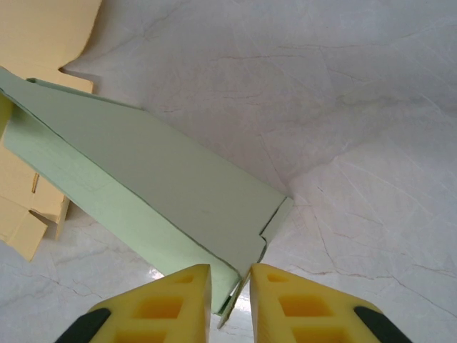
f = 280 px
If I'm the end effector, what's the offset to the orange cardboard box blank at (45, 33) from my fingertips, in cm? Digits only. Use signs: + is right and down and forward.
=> -17.8, -7.4, 23.4
